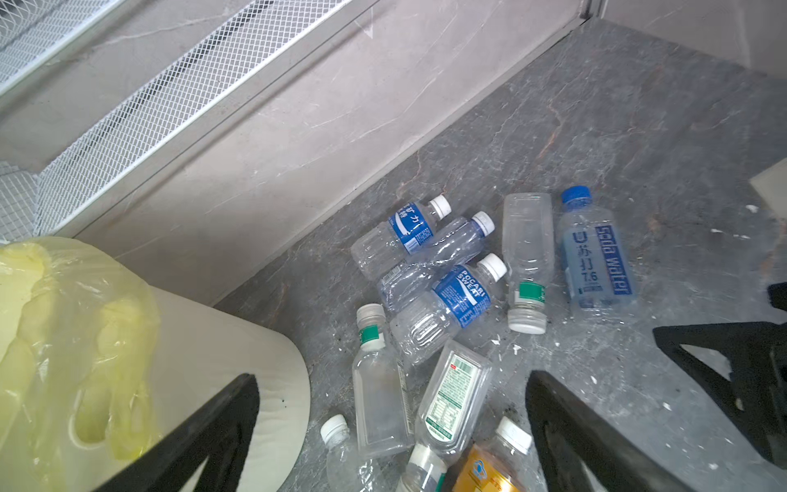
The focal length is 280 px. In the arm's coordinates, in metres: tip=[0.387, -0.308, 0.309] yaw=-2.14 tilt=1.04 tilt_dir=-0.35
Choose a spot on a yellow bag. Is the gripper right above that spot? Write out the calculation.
Yellow bag: at (127, 328)
Where the gripper would land: (466, 402)
Error right in the image ≈ -0.197 m
Error up in the image ≈ 0.039 m
Image right, in the arm's axes = (cos(yaw), sin(yaw)) = (cos(-2.14), sin(-2.14)) = (-0.539, -0.842)
Image up, in the arm's axes = (-sin(yaw), cos(yaw)) = (0.842, -0.539)
Move = error right × image right + error up × image up = -0.197 × (-0.539, -0.842) + 0.039 × (0.842, -0.539) = (0.139, 0.145) m
Goal = tip + move = (0.387, -0.308) + (0.139, 0.145) = (0.526, -0.163) m
Distance to move = √(0.139² + 0.145²) = 0.201 m
Lined up (within 0.02 m)? 0.201 ≥ 0.02, so no
